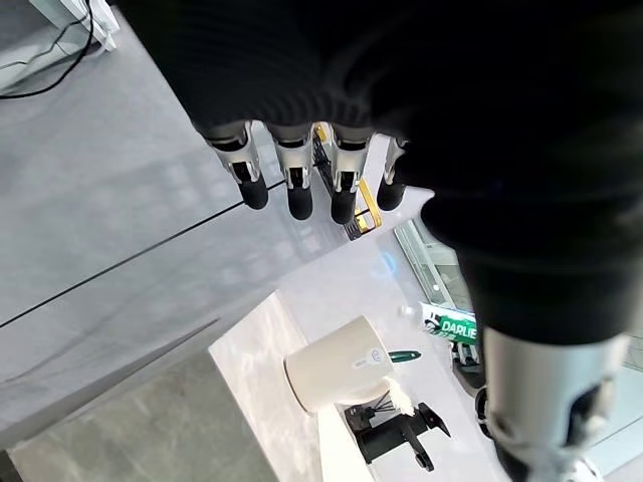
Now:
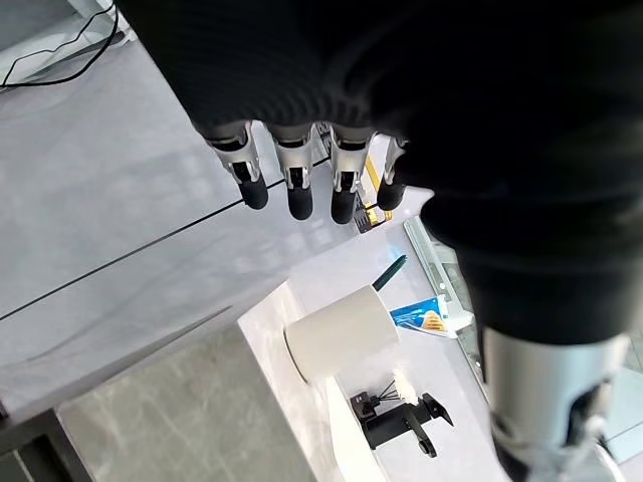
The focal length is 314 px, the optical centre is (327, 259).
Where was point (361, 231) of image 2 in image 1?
[350, 238]
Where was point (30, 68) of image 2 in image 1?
[4, 81]
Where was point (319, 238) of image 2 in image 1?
[309, 246]
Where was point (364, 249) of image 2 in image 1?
[354, 255]
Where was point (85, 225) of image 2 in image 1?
[64, 239]
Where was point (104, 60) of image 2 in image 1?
[81, 71]
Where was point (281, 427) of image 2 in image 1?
[258, 463]
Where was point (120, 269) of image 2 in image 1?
[101, 284]
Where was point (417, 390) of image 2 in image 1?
[413, 399]
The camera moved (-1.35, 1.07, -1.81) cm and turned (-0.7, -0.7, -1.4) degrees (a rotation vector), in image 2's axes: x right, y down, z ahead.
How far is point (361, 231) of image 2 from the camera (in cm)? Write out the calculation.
Same point in image 1: (350, 238)
Lens distortion: small
With the camera's turn undone = (350, 238) rotated by (0.7, 0.7, 1.4) degrees = (354, 235)
Parallax in x = 354 - 361 = -7 px, too small to triangulate
Depth ≈ 68.0 cm
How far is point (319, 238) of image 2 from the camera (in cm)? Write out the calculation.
Same point in image 1: (309, 246)
Lens distortion: small
With the camera's turn undone = (309, 246) rotated by (0.7, 0.7, 1.4) degrees = (313, 242)
Parallax in x = 313 - 319 = -6 px, too small to triangulate
Depth ≈ 68.6 cm
